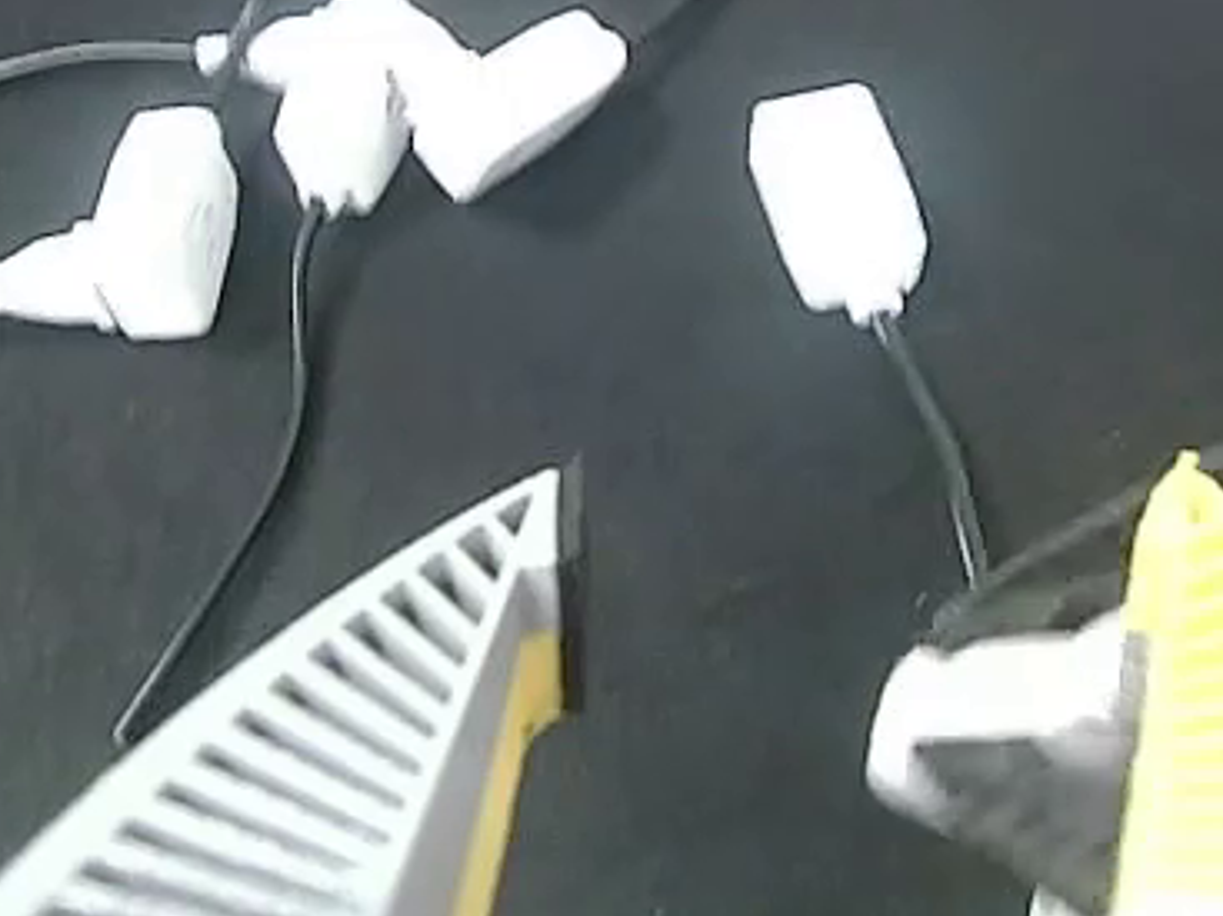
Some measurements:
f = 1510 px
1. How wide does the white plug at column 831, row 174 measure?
approx. 3.2 centimetres
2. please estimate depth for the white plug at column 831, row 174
approx. 33.0 centimetres
